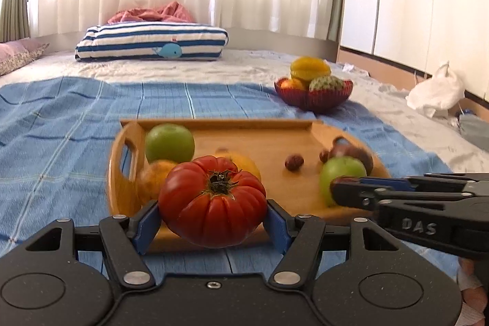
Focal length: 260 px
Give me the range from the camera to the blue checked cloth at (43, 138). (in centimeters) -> about 35.0 centimeters
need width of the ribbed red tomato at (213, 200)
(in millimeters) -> about 57 millimeters
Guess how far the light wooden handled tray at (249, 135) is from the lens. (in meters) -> about 0.426 meters
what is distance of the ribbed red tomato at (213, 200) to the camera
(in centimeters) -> about 12.9 centimeters
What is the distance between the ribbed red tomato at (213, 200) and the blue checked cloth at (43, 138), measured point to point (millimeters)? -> about 356 millimeters
